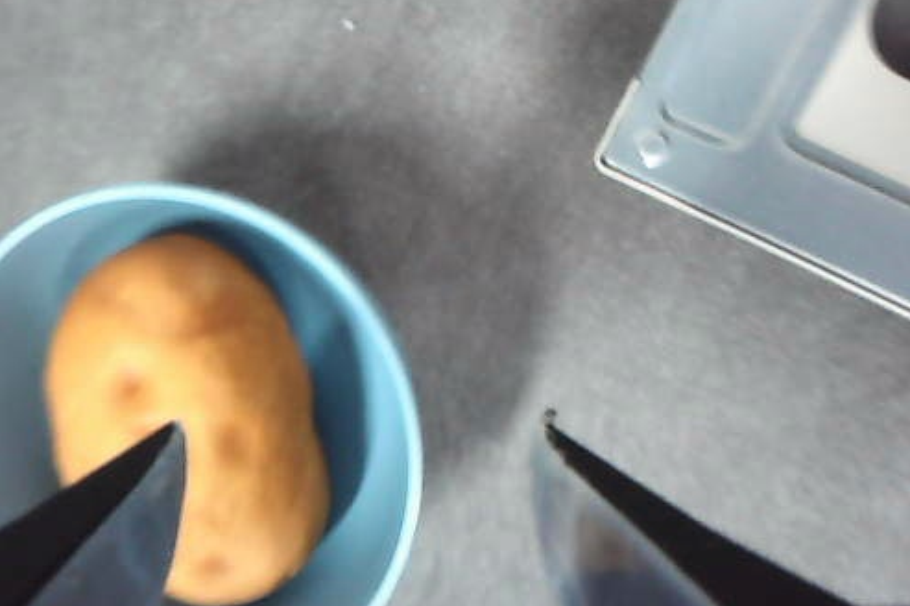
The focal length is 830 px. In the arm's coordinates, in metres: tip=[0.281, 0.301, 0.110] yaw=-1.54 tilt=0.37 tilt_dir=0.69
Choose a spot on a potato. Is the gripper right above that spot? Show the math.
Potato: pixel (189, 398)
Where the gripper would land: (443, 351)
Offset right in the picture: about -0.046 m
Offset up in the picture: about -0.003 m
Picture right, in the arm's axes = (cos(yaw), sin(yaw)) = (cos(-1.54), sin(-1.54)) = (0.031, -1.000)
Picture up, in the arm's axes = (-sin(yaw), cos(yaw)) = (1.000, 0.031)
Move = offset right * picture right + offset up * picture up = -0.046 * (0.031, -1.000) + (-0.003) * (1.000, 0.031) = (-0.004, 0.046) m
New position = tip + move = (0.281, 0.301) + (-0.004, 0.046) = (0.277, 0.347) m
Distance to move = sqrt((-0.004)^2 + 0.046^2) = 0.046 m
Lined up (within 0.02 m)? 0.046 >= 0.02, so no
